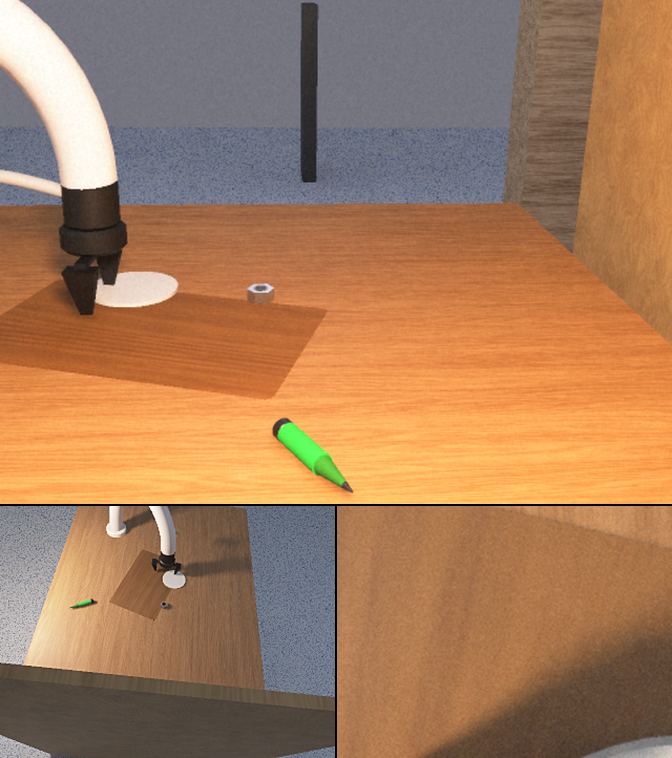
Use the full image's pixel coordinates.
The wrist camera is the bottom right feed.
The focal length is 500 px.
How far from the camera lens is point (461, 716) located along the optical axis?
0.136m

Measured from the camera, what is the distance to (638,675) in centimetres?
12.5

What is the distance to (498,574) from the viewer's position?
11.6 centimetres

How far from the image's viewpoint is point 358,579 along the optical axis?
0.120 meters

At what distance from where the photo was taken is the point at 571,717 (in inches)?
5.23

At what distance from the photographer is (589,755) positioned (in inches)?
5.42
